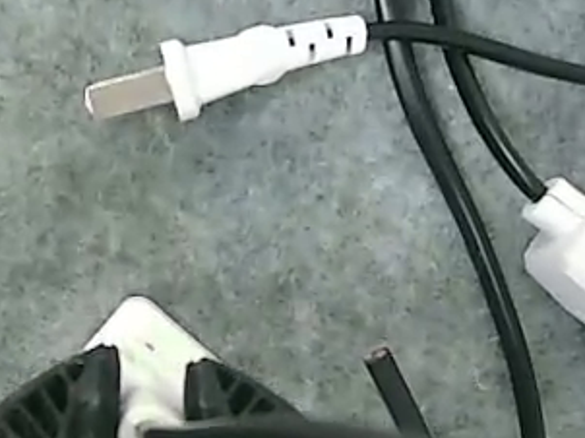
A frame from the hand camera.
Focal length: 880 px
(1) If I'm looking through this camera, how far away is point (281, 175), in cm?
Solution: 19 cm.
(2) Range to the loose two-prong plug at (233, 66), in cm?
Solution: 17 cm.
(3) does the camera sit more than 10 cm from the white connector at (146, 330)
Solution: Yes.
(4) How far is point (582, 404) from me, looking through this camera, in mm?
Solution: 197 mm.
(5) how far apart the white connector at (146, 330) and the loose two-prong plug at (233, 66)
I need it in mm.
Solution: 58 mm.
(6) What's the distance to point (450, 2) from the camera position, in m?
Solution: 0.19 m.
